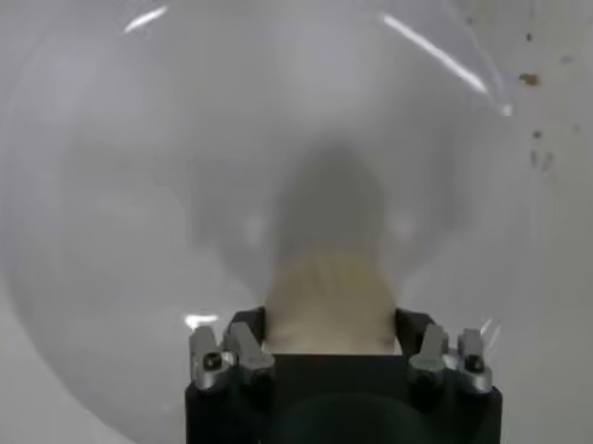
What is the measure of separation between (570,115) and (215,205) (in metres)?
0.251

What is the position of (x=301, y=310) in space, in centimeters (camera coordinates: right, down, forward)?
(0.3, 4.8, 21.3)

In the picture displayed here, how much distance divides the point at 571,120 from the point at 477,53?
3.25 inches

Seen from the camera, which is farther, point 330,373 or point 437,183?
point 437,183

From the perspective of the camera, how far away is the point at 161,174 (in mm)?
250

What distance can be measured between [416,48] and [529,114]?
0.301 feet

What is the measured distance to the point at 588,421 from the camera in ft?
0.875

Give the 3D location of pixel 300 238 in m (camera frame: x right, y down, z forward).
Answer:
(0.003, 0.010, 0.255)

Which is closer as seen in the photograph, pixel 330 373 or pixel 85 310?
pixel 330 373

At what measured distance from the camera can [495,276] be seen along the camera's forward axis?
261mm

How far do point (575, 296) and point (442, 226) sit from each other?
11.0 cm

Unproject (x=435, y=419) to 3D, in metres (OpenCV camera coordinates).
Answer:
(0.047, 0.066, 0.130)

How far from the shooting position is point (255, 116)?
0.828 feet

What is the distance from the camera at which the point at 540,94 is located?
26.5cm

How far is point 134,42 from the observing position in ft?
0.798

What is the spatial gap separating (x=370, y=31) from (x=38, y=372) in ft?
0.976

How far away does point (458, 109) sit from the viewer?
255 millimetres

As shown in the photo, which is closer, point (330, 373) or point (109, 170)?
point (330, 373)

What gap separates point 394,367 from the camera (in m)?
0.156

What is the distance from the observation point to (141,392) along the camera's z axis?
0.811 ft
